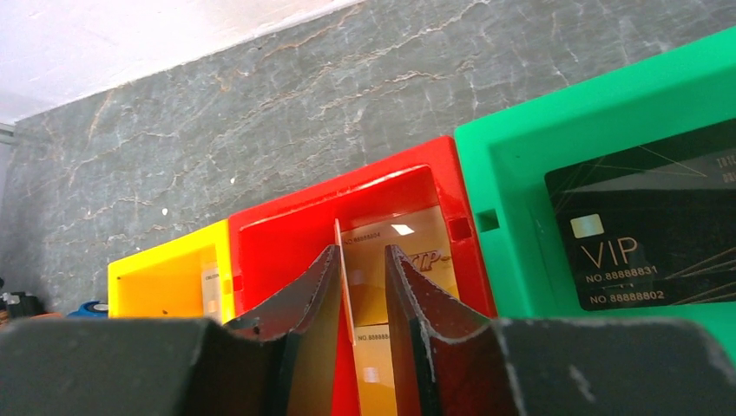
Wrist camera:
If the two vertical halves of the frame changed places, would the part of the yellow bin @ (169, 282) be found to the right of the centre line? yes
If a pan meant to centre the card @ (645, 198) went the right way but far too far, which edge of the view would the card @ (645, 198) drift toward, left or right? left
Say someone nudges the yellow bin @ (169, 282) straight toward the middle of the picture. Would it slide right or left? right
